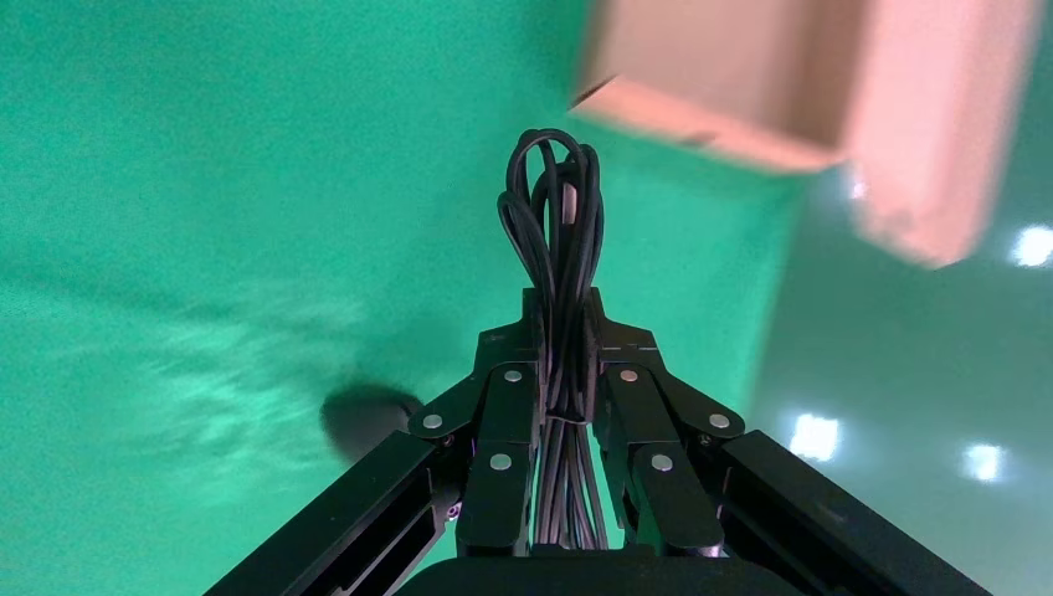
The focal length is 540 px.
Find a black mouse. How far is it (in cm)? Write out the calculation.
Position in the image: (365, 421)
Edge pixels: (327, 438), (401, 391)
Size in the image = √((401 − 327)² + (438 − 391)²) = 88 px
True size ≈ 5.3 cm
Depth = focal length × true size ÷ size in the image = 540 × 5.3 ÷ 88 = 32.5 cm
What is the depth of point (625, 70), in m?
0.352
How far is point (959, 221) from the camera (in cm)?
45.9
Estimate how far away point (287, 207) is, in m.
0.310
